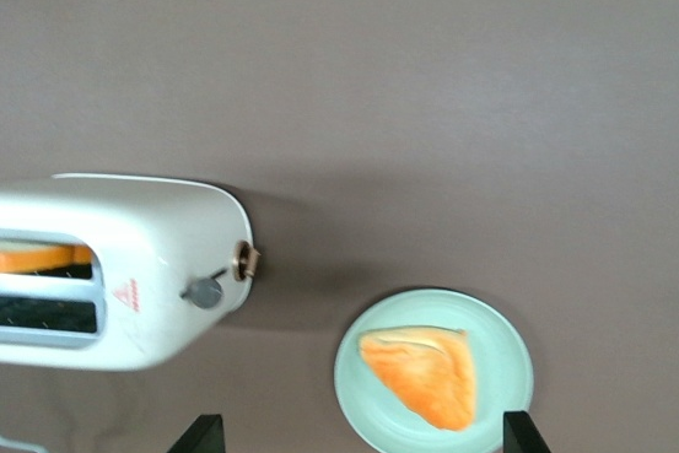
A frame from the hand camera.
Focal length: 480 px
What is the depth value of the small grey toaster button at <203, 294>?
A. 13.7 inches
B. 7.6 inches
A
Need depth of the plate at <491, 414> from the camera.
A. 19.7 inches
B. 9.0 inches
A
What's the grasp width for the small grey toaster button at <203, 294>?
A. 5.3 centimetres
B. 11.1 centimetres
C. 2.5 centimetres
C
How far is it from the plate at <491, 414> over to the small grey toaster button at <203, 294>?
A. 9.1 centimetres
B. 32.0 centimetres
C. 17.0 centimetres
B
